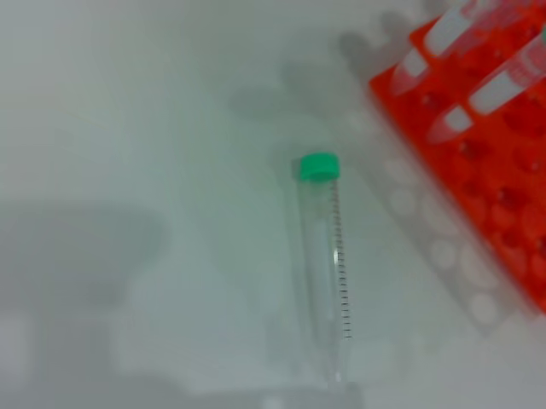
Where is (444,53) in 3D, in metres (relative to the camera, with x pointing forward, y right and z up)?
(0.260, 0.087, 0.076)

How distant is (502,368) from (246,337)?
146 mm

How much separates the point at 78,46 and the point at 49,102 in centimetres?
3.6

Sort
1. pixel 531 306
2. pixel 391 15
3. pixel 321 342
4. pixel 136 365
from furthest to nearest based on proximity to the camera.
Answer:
pixel 391 15 > pixel 531 306 > pixel 321 342 > pixel 136 365

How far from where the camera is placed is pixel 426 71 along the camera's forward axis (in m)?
0.27

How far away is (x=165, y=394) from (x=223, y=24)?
203mm

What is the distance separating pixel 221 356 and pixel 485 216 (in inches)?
6.40

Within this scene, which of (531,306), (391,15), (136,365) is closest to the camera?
(136,365)

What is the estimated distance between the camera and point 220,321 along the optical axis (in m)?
0.25

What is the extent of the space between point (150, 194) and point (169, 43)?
0.294 feet

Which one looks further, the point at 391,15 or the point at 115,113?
the point at 391,15

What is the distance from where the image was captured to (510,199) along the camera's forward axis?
0.29 meters

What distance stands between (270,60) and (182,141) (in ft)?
0.25

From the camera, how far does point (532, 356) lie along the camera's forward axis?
297 mm

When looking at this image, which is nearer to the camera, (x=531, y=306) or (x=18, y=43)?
(x=18, y=43)

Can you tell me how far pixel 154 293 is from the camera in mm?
249

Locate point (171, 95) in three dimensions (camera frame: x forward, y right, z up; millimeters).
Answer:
(281, -52, 60)

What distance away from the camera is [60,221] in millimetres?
246

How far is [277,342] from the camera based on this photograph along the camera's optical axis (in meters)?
0.26

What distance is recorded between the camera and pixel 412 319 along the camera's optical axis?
283 millimetres

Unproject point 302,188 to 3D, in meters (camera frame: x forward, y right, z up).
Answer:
(0.286, 0.019, 0.010)

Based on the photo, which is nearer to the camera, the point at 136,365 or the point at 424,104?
the point at 136,365

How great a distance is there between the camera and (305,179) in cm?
28.1
